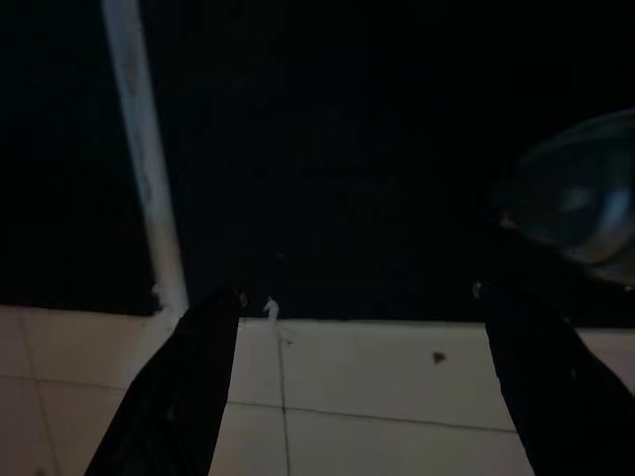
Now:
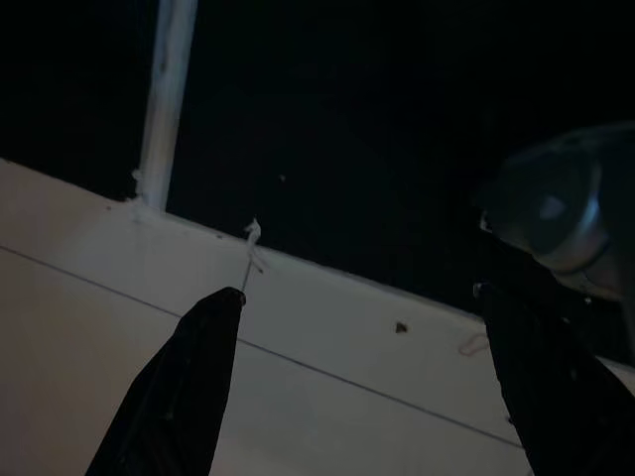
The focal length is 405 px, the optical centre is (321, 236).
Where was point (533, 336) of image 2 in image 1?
on the gripper
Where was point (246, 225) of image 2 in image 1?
[264, 305]
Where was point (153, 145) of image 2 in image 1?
[160, 260]
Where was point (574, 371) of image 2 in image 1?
on the gripper
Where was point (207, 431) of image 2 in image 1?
on the gripper
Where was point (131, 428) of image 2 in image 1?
on the gripper
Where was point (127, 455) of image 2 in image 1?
on the gripper
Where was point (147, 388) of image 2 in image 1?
on the gripper
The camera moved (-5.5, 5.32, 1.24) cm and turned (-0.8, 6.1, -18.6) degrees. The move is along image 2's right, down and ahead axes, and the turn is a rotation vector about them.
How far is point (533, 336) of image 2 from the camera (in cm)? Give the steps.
Match in image 1: it moves with the camera, so can't triangulate
Depth by eye ~ 8.1 cm
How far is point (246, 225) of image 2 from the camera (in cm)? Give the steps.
Match in image 1: (264, 305)
Lens distortion: small
Without the rotation = (264, 305) rotated by (0.8, -6.1, 18.6) degrees = (201, 272)
Disparity in y = 272 - 225 = 47 px
Pixels from centre = 272 - 236 = 36 px
Depth = (focal length * move down - pixels from centre * move ahead) / disparity = (405 * 5.32 - 36 * 1.24) / 47 = (2154.6 - 44.64) / 47 = 2109.96 / 47 = 44.9 cm
